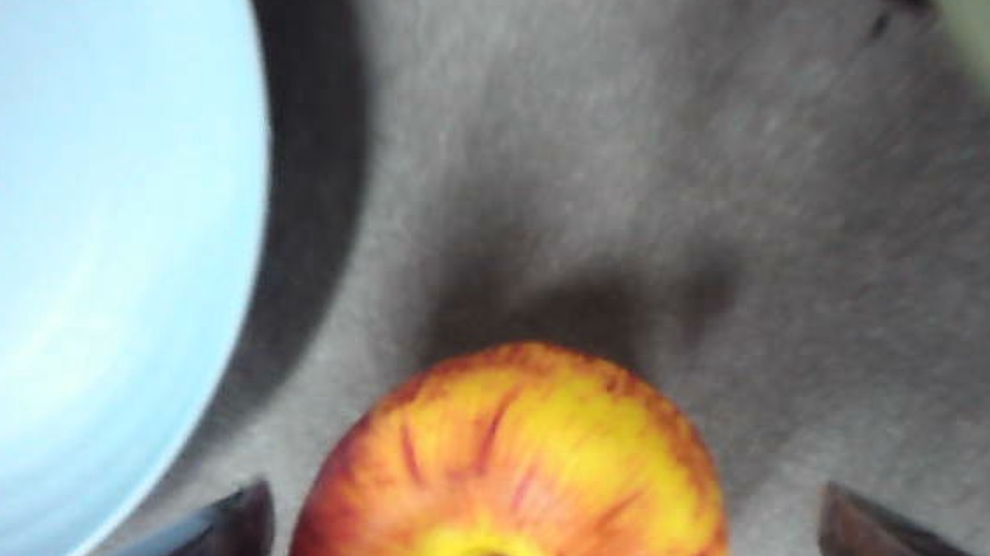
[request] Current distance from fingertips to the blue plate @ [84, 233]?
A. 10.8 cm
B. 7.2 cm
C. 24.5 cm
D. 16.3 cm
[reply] A. 10.8 cm
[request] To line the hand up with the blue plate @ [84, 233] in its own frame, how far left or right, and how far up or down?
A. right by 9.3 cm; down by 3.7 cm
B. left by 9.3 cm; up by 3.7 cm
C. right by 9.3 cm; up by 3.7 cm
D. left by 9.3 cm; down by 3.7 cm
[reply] B. left by 9.3 cm; up by 3.7 cm
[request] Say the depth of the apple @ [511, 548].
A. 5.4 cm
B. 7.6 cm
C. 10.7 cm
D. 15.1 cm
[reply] C. 10.7 cm
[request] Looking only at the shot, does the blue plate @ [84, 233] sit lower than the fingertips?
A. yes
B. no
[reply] B. no
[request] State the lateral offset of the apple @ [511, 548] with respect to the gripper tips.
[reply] left by 0.5 cm
